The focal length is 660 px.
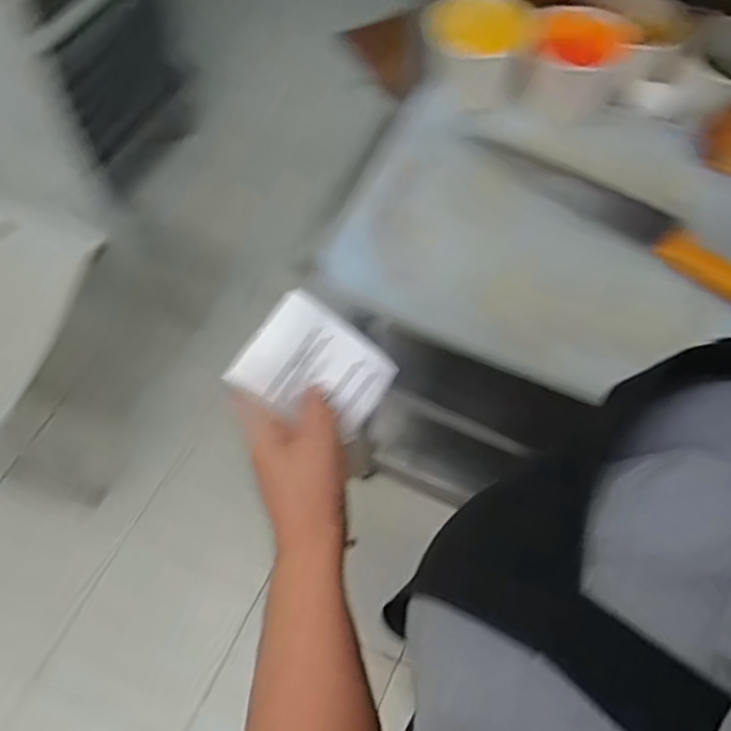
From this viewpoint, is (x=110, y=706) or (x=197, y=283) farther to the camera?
(x=197, y=283)

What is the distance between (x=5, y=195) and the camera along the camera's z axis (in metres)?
1.164

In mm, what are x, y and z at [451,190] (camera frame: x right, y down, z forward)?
(89, -179, 672)

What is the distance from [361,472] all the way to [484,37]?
2.933 ft

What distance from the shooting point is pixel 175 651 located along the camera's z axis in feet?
4.608

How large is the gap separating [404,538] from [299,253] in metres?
0.790

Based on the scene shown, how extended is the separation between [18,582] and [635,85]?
138.9 cm

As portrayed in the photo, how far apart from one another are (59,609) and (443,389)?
0.982 meters

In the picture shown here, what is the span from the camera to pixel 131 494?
147.6 cm

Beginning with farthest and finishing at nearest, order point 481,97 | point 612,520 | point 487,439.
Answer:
point 487,439 → point 481,97 → point 612,520

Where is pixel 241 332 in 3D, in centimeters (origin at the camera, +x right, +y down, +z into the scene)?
(-31.0, -8.3, 167.9)

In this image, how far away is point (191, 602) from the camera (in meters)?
1.454

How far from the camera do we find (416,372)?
92.4 cm

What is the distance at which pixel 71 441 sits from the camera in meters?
1.431

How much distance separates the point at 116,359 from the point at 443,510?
2.616 feet

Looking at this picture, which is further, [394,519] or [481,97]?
[394,519]

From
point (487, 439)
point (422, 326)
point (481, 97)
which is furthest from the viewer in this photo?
point (487, 439)

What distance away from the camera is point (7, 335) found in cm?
128.1

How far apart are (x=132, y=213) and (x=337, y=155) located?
1.728 feet

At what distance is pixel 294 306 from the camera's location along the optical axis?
1.506 feet

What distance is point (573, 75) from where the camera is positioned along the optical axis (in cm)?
64.1

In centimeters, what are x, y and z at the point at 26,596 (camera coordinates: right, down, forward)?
(-67.2, 45.9, 136.3)

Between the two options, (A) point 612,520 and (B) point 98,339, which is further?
(B) point 98,339
